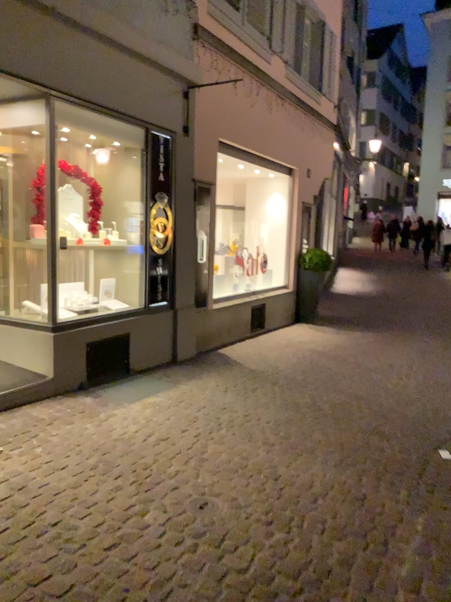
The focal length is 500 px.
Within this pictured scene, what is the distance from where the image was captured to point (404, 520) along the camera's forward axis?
8.73 ft

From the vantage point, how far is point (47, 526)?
227cm

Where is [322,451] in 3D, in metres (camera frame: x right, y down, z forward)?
(0.67, 1.09, 3.48)

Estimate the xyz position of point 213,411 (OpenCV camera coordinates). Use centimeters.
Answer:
(-9, 94, 405)

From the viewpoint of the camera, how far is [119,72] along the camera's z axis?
4.54 meters

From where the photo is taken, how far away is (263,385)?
489 cm

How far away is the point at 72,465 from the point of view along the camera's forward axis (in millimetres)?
2889

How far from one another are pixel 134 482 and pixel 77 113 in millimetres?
2974

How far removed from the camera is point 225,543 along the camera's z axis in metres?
2.27

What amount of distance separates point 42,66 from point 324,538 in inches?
145

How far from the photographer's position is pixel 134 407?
3.98 m

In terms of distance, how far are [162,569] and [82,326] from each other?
2.64 meters

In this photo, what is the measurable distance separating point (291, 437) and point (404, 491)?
0.90m

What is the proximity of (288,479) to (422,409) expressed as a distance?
234 cm

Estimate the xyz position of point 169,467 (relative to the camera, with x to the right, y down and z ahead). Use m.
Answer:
(-0.33, 1.03, 2.99)

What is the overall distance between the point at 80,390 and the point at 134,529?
2.18 meters

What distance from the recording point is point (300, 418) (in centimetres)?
410

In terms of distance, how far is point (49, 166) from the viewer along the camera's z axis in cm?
398
